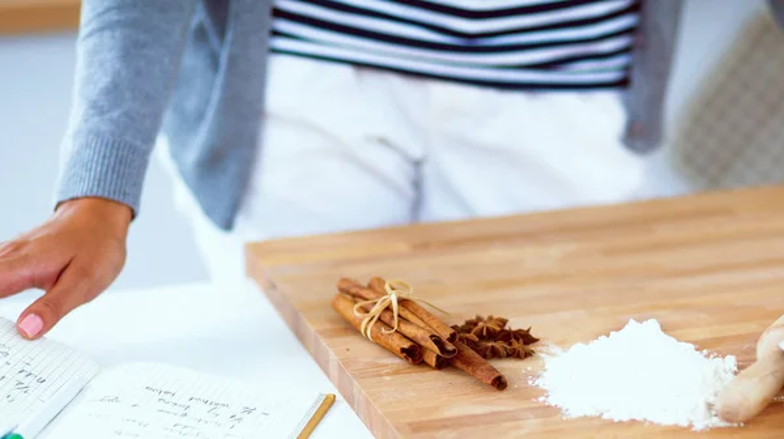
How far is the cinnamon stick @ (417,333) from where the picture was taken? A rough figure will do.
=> 118 cm
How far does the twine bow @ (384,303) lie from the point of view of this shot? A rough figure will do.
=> 122 cm
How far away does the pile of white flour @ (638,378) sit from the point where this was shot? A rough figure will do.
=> 111 cm
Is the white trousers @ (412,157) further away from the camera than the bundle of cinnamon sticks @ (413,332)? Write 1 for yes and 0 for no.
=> 1
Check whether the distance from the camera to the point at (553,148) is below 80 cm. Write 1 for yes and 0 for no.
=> 0
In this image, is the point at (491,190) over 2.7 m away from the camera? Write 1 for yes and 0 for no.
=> 0
